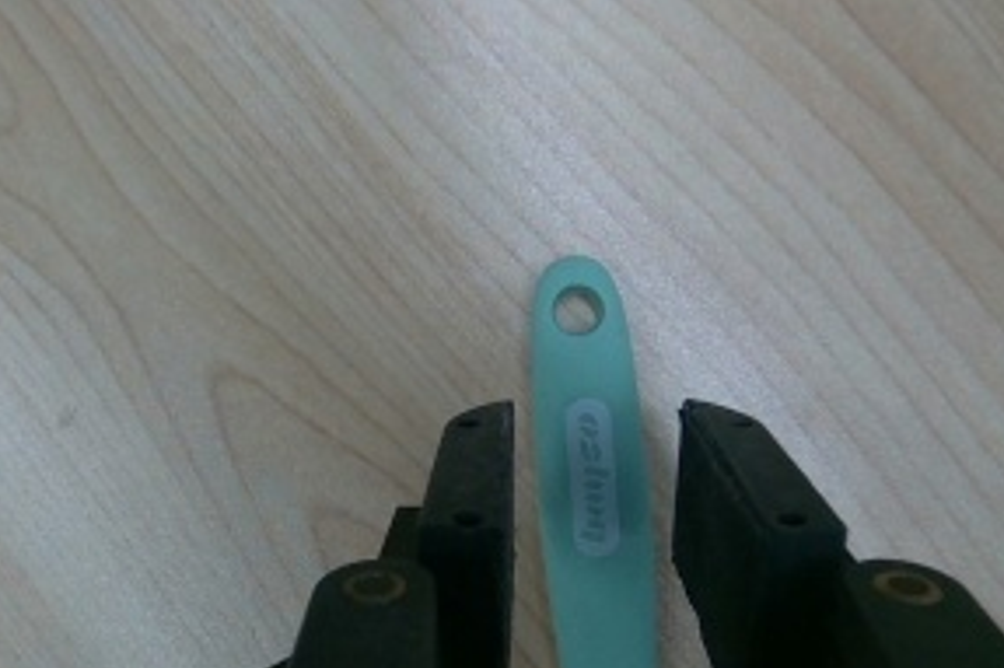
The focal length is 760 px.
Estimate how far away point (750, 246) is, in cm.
12.6
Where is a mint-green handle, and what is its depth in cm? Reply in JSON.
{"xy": [589, 428], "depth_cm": 10.2}
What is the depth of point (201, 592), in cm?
12.8
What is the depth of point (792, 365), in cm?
12.7
